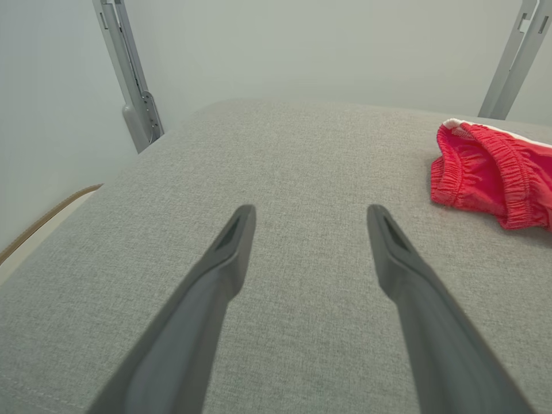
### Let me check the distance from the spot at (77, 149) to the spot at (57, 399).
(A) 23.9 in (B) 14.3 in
(A)

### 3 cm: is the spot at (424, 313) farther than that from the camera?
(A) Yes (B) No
(A)

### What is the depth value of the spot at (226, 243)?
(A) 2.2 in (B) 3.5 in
(B)

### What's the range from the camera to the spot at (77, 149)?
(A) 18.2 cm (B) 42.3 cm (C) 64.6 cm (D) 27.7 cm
(C)

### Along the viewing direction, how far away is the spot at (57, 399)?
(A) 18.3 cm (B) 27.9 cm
(A)

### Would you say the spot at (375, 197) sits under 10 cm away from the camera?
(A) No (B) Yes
(A)

